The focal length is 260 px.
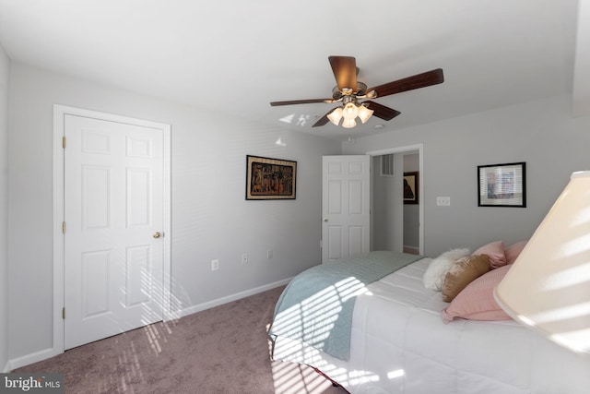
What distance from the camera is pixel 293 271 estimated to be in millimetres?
4004

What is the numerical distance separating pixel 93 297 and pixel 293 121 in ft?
9.55

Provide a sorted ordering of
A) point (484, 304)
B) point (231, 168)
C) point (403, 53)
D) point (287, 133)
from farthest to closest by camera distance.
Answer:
1. point (287, 133)
2. point (231, 168)
3. point (403, 53)
4. point (484, 304)

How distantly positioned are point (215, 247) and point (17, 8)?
2464 millimetres

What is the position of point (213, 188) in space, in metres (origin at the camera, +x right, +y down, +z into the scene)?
(-0.99, -0.10, 3.13)

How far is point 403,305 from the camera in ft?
5.25

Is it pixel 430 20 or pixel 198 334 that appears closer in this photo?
pixel 430 20

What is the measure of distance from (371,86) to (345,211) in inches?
88.8

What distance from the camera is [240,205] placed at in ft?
11.1

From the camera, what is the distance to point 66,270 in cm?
223

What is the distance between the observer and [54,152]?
7.07 feet

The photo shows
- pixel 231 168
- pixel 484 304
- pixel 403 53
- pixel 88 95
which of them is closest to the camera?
pixel 484 304

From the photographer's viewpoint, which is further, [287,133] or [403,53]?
[287,133]

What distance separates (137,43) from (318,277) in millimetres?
2167

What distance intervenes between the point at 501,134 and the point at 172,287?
408 centimetres

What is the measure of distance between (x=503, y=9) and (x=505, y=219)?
232 centimetres

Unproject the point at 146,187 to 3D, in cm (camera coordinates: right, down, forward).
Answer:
(-154, -10, 265)

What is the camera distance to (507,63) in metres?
1.99

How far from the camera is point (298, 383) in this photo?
1846mm

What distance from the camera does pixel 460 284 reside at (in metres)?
1.59

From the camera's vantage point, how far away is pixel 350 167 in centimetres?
425

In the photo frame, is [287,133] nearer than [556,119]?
No

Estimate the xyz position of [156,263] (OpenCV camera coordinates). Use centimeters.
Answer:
(-147, 70, 272)
